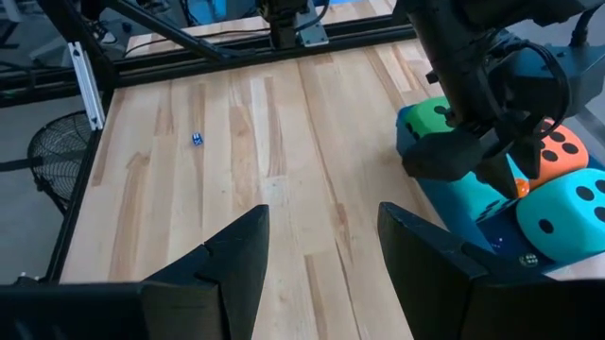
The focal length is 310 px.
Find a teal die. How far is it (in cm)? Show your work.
Pixel: (561, 208)
Edges: (560, 178), (560, 261)
Apparent size = 261 − 178 = 83 px
Real size ≈ 9.2 cm
Depth = focal length × real size ÷ apparent size = 310 × 9.2 ÷ 83 = 34.4 cm
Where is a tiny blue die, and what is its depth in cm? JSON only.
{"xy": [198, 141], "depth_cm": 51.9}
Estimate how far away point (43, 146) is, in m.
1.022
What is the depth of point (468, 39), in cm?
24.4
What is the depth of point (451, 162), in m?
0.238
